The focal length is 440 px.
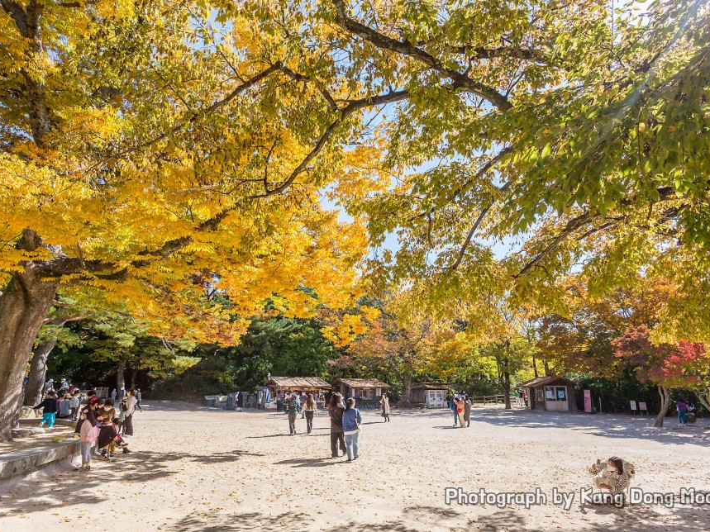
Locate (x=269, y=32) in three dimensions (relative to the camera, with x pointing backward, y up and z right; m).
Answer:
(-5.81, 3.12, -1.15)

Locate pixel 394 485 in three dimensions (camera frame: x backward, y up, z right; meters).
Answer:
(-8.10, -4.08, 0.73)

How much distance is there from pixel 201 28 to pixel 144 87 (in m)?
1.31

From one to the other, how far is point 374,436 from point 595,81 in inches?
553

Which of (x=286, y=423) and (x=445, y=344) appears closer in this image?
(x=286, y=423)

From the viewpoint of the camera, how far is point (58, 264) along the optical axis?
9.72 meters

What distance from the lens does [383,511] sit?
6.49 m

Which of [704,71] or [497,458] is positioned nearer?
[704,71]

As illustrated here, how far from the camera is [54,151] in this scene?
297 inches

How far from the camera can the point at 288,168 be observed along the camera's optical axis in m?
7.98

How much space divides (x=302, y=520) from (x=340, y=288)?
16.0 feet

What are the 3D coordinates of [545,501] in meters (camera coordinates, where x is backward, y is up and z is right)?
(-7.27, -3.91, 3.17)

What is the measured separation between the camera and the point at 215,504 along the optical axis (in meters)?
6.76

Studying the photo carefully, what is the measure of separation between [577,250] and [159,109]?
790 centimetres

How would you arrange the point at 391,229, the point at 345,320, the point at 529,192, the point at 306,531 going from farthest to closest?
the point at 345,320 → the point at 391,229 → the point at 306,531 → the point at 529,192

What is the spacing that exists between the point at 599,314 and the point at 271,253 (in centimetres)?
2661

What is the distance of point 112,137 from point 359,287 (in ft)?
17.8

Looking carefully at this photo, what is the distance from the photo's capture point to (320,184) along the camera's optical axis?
7484 mm

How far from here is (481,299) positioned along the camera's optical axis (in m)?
9.39

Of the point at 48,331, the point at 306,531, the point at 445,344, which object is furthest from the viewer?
the point at 445,344

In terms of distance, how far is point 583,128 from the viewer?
3.44 metres

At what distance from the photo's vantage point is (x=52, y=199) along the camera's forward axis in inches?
250

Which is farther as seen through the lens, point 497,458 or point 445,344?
point 445,344
